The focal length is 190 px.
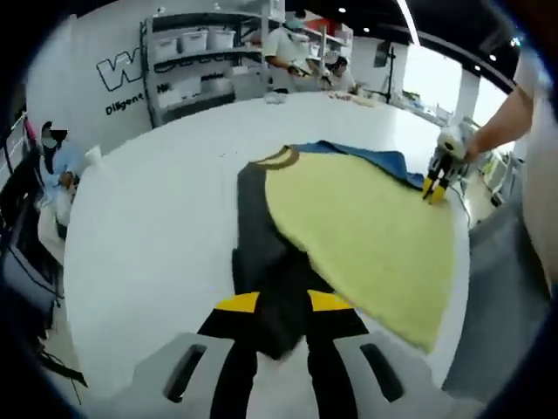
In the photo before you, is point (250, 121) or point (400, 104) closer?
point (250, 121)

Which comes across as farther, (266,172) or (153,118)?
(153,118)

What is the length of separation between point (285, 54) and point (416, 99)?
10.336ft

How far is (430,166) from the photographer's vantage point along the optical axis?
0.322 m

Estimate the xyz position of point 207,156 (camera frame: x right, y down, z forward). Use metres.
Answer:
(-0.192, -0.133, 0.428)

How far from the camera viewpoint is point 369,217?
289 millimetres

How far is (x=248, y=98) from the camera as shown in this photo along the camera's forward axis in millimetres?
2030

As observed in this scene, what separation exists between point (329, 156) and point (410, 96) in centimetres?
398.0

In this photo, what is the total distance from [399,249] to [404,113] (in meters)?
1.657

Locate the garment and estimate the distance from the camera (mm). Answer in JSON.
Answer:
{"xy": [358, 227], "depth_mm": 272}

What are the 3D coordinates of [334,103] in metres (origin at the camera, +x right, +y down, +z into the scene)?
(0.338, -0.693, 1.043)

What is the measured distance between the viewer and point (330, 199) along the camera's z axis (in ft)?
1.031

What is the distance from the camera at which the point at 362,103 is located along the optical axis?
1.151 meters

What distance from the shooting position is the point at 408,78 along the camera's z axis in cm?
335.2

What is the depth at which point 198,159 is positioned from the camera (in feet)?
1.383

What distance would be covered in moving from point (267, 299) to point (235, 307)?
0.107m

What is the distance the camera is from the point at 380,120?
841 mm

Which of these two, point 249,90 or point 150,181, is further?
point 249,90
